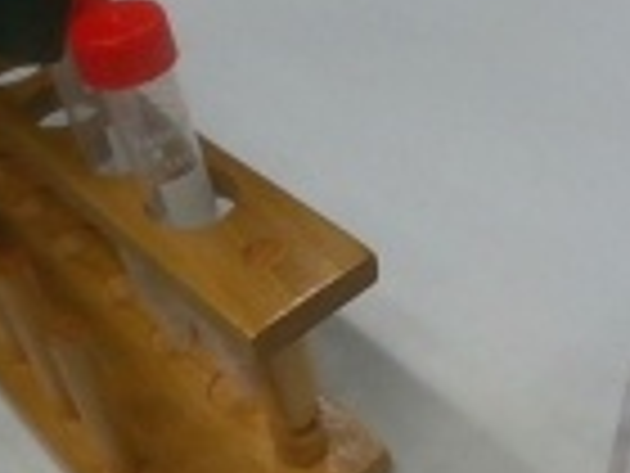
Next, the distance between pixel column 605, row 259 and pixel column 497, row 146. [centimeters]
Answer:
7.0 cm
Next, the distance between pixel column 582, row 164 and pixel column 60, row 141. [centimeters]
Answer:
19.5 cm
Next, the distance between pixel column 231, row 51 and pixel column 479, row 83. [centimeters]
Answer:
11.2 cm
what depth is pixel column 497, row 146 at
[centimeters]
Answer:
37.5 cm
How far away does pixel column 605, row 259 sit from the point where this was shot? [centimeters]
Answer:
32.5 cm
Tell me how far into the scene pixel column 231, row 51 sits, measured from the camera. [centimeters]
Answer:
44.5 cm
